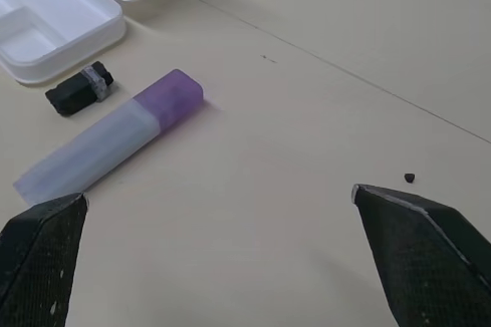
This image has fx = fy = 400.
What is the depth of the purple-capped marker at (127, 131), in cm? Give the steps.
Real size ≈ 11.6 cm
Edges: (26, 201), (197, 83)
Size in the image = sqrt((197 - 26)^2 + (201 - 83)^2) = 208 px
Depth = focal length * real size / size in the image = 400 * 11.6 / 208 = 22.3 cm
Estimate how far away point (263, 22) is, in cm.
29.9
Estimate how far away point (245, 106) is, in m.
0.25
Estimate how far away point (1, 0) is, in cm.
30.7
